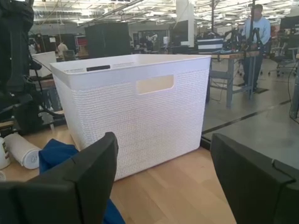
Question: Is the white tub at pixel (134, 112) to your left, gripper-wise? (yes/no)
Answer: Yes

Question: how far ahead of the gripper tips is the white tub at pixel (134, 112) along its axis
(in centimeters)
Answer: 23.5

